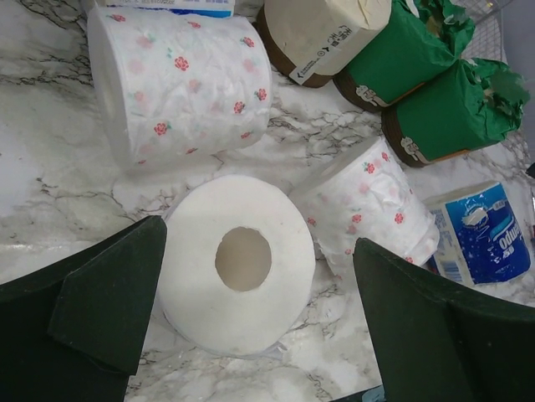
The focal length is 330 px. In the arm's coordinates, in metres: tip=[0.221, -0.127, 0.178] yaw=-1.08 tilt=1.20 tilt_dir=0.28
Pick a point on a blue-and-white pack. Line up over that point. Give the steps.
Blue-and-white pack: at (481, 246)
Spot straight below the gripper: (216, 258)
Gap right in the picture ≈ 0.335 m
Gap up in the picture ≈ 0.035 m
Picture right, in the arm's axes = (cos(yaw), sin(yaw)) = (cos(-1.08), sin(-1.08)) = (0.471, -0.882)
Picture up, in the arm's axes = (-sin(yaw), cos(yaw)) = (0.882, 0.471)
Move = gap right × picture right + gap up × picture up = 0.335 × (0.471, -0.882) + 0.035 × (0.882, 0.471) = (0.189, -0.279) m
Goal = tip + move = (0.221, -0.127) + (0.189, -0.279) = (0.410, -0.406) m
Length of the move = √(0.189² + (-0.279)²) = 0.337 m
Lined up to begin with (within 0.02 m)? 0.337 ≥ 0.02, so no
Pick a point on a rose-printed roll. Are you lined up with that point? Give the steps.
Rose-printed roll: at (182, 81)
Spot straight below the gripper: (216, 258)
Gap right in the picture ≈ -0.027 m
Gap up in the picture ≈ 0.119 m
Picture right, in the arm's axes = (cos(yaw), sin(yaw)) = (cos(-1.08), sin(-1.08)) = (0.471, -0.882)
Picture up, in the arm's axes = (-sin(yaw), cos(yaw)) = (0.882, 0.471)
Move = gap right × picture right + gap up × picture up = -0.027 × (0.471, -0.882) + 0.119 × (0.882, 0.471) = (0.092, 0.080) m
Goal = tip + move = (0.221, -0.127) + (0.092, 0.080) = (0.313, -0.047) m
Length of the move = √(0.092² + 0.080²) = 0.122 m
Lined up (within 0.02 m)? 0.122 ≥ 0.02, so no
